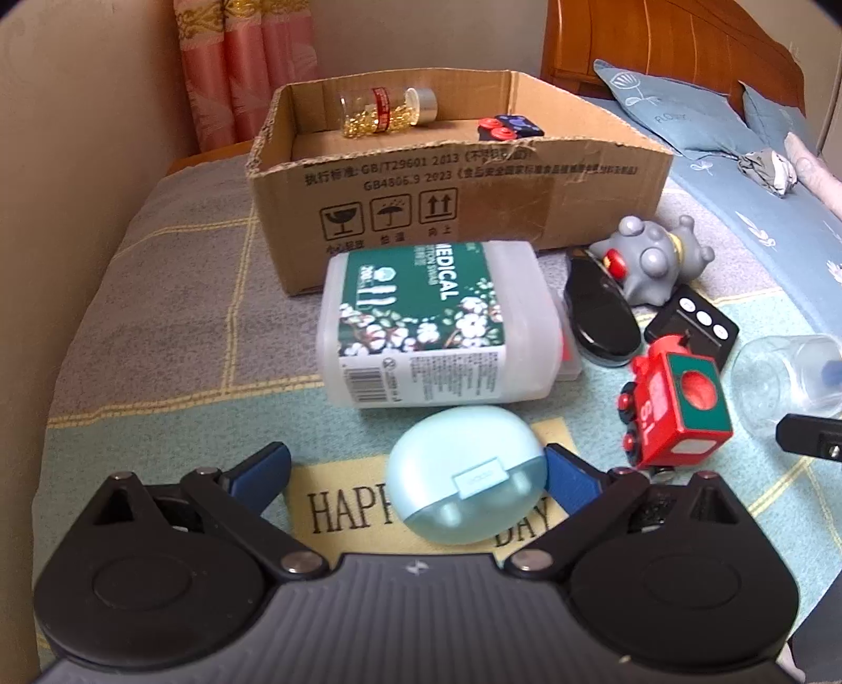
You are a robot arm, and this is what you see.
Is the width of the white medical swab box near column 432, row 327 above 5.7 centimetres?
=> Yes.
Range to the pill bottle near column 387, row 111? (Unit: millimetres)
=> Close to 309 millimetres.
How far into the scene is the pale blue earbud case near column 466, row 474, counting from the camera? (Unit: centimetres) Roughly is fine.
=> 13 centimetres from the camera.
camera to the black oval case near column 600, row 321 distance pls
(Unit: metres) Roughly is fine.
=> About 0.19 metres from the camera.
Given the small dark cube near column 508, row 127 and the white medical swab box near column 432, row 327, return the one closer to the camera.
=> The white medical swab box is closest.
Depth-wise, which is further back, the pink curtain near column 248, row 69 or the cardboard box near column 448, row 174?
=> The pink curtain is further away.
